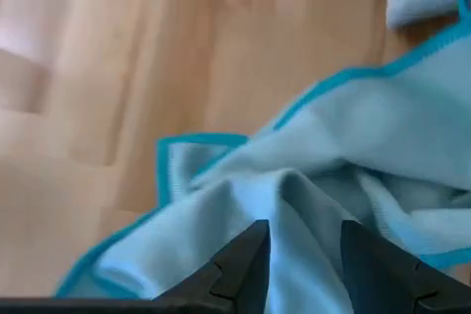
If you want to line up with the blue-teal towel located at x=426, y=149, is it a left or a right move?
right

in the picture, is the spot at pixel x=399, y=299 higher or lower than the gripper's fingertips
lower

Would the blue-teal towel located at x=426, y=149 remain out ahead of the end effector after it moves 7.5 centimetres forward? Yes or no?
no

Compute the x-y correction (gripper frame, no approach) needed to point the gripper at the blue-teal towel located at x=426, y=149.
right: 5.3 centimetres, then up: 2.2 centimetres

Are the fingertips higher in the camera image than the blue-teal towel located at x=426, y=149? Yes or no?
no

